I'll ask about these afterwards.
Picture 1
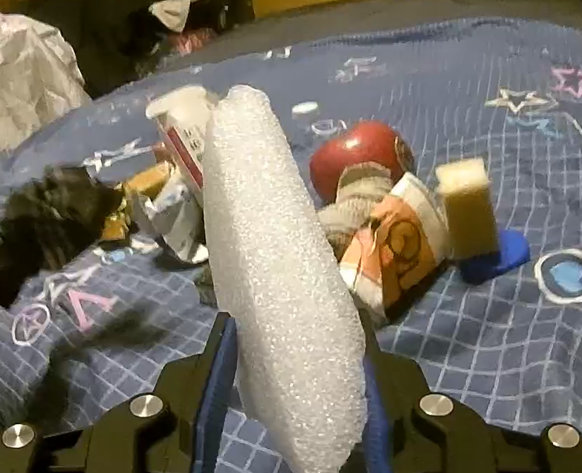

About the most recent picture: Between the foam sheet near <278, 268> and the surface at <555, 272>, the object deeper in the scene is the surface at <555, 272>.
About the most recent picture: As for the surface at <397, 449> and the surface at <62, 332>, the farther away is the surface at <62, 332>.
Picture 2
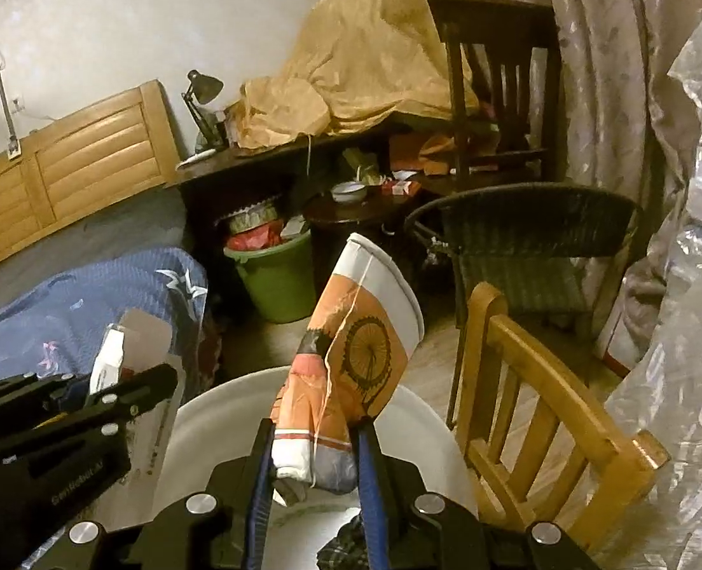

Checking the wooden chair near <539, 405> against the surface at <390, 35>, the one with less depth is the wooden chair near <539, 405>.
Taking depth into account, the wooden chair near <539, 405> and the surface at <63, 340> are sixty-six centimetres apart.
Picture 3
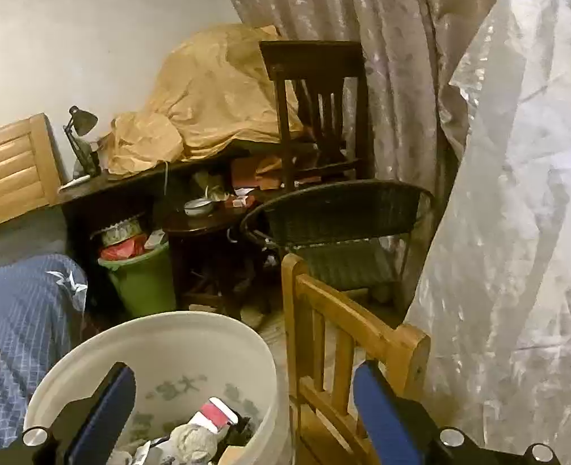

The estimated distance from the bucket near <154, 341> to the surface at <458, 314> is thirty-five centimetres.
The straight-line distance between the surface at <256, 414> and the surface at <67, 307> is forty-seven centimetres.
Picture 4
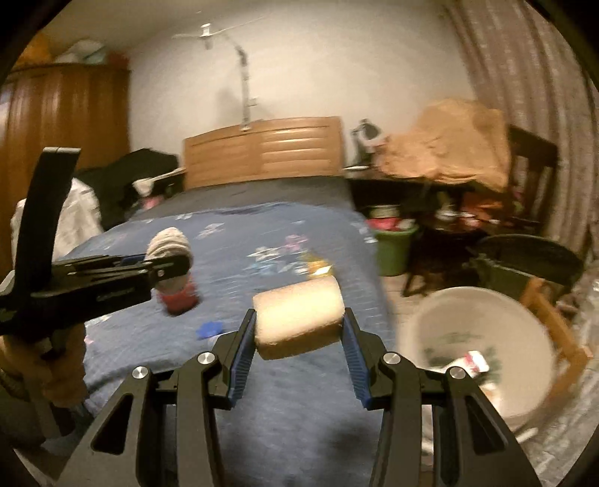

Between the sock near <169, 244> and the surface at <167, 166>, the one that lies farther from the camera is the surface at <167, 166>.
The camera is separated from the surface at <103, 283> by nine centimetres.
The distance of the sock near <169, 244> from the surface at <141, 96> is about two hundred ninety-one centimetres.
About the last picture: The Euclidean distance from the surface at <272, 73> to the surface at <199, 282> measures two hundred three centimetres.
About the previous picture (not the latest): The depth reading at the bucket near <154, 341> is thirty-eight centimetres.
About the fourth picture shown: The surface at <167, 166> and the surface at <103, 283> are two hundred thirty-five centimetres apart.
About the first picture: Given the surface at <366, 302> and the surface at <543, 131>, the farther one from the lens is the surface at <543, 131>.
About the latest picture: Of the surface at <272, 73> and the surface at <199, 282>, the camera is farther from the surface at <272, 73>.
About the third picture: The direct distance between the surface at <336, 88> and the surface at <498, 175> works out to ninety-four centimetres.
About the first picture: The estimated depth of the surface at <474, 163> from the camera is twenty-two centimetres.
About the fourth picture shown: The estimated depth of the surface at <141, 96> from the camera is one hundred sixty-eight centimetres.
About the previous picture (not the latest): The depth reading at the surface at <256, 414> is thirty-seven centimetres.
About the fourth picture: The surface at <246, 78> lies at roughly one hundred sixty-one centimetres from the camera.
